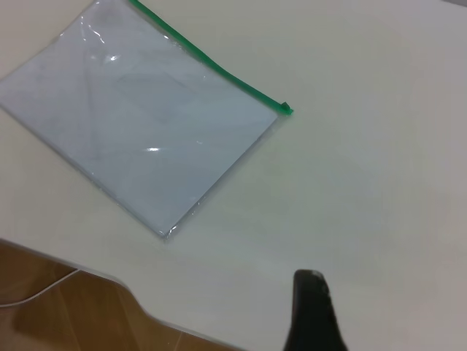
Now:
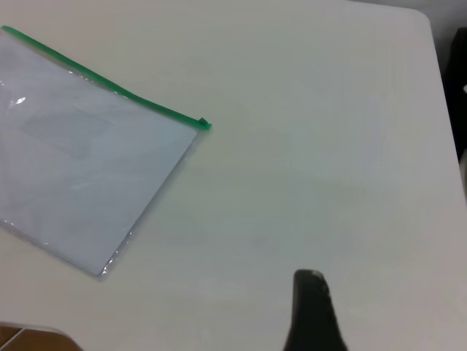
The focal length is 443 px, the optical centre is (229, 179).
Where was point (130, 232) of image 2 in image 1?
[198, 202]
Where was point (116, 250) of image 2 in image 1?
[182, 217]
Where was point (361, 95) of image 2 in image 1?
[456, 106]
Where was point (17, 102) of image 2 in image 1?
[112, 58]
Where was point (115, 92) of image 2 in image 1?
[205, 63]
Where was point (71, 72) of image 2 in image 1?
[166, 37]
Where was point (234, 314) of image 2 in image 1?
[286, 301]
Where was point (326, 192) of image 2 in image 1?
[401, 200]
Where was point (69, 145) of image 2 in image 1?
[154, 108]
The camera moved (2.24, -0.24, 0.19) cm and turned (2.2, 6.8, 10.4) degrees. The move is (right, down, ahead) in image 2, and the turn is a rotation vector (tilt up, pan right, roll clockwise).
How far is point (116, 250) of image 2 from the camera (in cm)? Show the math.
Same point in image 1: (182, 217)
Lens distortion: small
Corrected for the turn = (182, 217) rotated by (-2.2, -6.8, -10.4) degrees = (137, 248)
Parallax in x = 137 - 116 = 21 px
Pixels from centre = 137 - 229 = -92 px
Depth = (focal length * move right - pixels from centre * move ahead) / parallax = (443 * 2.24 - (-92) * 0.19) / 21 = (992.32 - (-17.48)) / 21 = 1009.8 / 21 = 48.1 cm
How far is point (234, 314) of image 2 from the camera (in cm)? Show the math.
Same point in image 1: (286, 301)
Lens distortion: small
Corrected for the turn = (286, 301) rotated by (-2.2, -6.8, -10.4) degrees = (256, 310)
Parallax in x = 256 - 234 = 22 px
Pixels from centre = 256 - 229 = 27 px
Depth = (focal length * move right - pixels from centre * move ahead) / parallax = (443 * 2.24 - 27 * 0.19) / 22 = (992.32 - 5.13) / 22 = 987.19 / 22 = 44.9 cm
